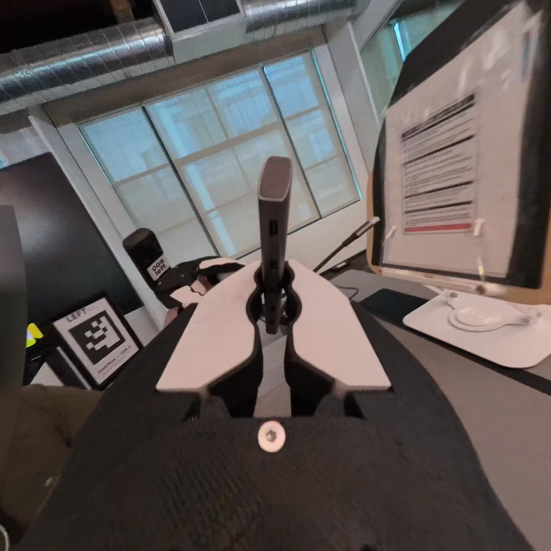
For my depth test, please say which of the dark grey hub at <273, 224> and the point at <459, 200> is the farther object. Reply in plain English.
Depth comparison of the dark grey hub at <273, 224> and the point at <459, 200>: the farther is the point at <459, 200>.
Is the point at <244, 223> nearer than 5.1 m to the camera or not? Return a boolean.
True
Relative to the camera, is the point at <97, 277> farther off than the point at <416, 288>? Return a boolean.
True
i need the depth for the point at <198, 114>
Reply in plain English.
The point at <198, 114> lies at roughly 2.800 m from the camera.
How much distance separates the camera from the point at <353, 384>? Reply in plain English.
From the lens, the point at <353, 384> is about 0.064 m away.
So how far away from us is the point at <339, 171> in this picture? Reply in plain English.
Relative to the camera, the point at <339, 171> sits at a depth of 3.376 m.
